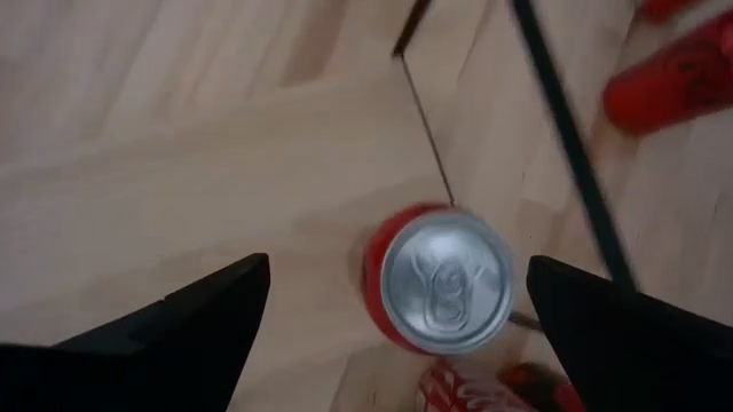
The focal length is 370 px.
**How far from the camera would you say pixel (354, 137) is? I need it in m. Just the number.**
0.272

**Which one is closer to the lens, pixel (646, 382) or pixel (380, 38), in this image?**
pixel (646, 382)

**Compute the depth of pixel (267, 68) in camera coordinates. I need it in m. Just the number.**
0.312

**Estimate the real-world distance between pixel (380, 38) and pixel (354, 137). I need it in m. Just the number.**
0.115

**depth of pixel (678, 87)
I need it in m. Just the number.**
0.276

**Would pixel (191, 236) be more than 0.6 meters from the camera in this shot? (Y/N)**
N

